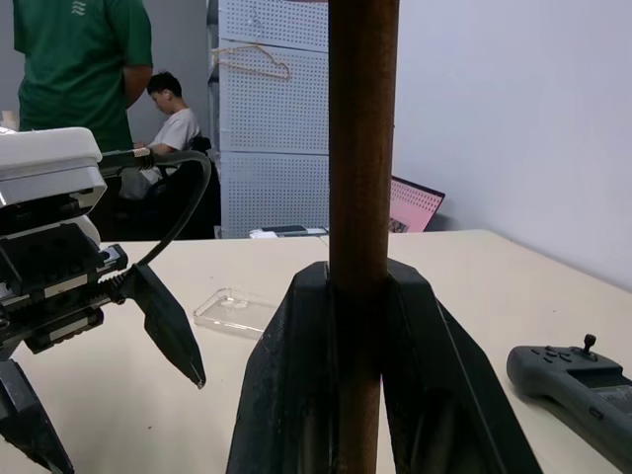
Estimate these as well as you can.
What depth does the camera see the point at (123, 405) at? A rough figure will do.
294mm
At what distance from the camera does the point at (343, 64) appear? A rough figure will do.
68mm
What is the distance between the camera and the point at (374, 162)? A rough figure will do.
71mm
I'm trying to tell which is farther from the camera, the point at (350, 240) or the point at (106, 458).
the point at (106, 458)
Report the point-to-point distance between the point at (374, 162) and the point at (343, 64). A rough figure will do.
18mm
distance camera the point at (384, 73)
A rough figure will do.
68mm
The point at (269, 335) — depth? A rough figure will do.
70mm
